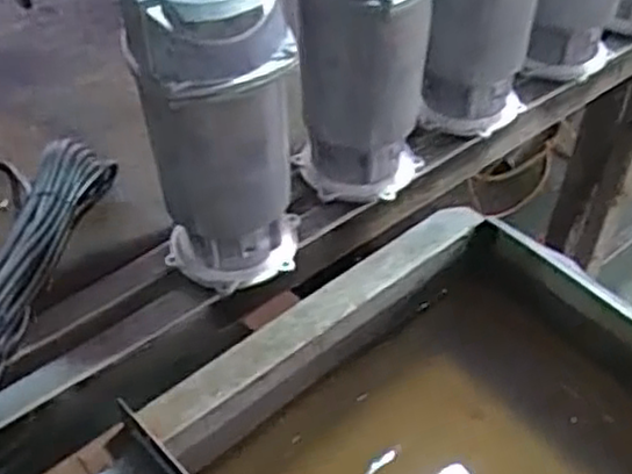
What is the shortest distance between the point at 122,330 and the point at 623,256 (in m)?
1.483

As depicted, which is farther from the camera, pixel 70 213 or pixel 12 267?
pixel 70 213

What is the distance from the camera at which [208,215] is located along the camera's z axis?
758 millimetres

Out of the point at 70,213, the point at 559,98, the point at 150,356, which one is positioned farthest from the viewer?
the point at 559,98

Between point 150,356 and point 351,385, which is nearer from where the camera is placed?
point 150,356

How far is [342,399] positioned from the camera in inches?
34.75

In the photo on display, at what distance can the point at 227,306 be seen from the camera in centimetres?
82.2

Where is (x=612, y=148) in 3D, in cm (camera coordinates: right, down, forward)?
(47.6, -14.0, 135.6)

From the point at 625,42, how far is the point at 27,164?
0.773 m

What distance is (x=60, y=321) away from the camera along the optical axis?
78.6 centimetres

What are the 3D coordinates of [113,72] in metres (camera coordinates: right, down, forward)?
(-0.254, -0.204, 1.054)

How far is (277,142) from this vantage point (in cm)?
70.9

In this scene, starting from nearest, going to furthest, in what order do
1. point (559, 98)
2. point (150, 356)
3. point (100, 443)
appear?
point (100, 443), point (150, 356), point (559, 98)

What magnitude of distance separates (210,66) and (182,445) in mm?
329

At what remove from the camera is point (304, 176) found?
950 mm

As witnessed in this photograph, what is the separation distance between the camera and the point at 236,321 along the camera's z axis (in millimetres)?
840

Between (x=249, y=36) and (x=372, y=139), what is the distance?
0.272 m

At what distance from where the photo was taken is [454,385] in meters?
0.896

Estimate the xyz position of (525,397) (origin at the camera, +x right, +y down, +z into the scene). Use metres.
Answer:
(0.221, 0.170, 0.868)

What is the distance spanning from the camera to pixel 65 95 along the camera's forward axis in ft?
3.423

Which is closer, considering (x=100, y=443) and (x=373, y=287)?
(x=100, y=443)

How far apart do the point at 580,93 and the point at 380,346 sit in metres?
0.440

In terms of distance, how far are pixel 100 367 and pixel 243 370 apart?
0.131 metres
